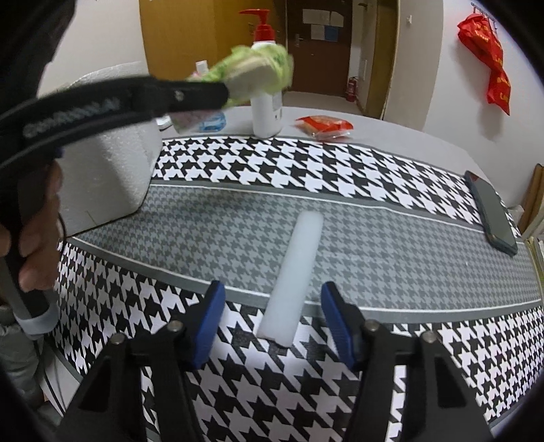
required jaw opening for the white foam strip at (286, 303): 0.9 inches
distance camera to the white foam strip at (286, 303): 5.0 inches
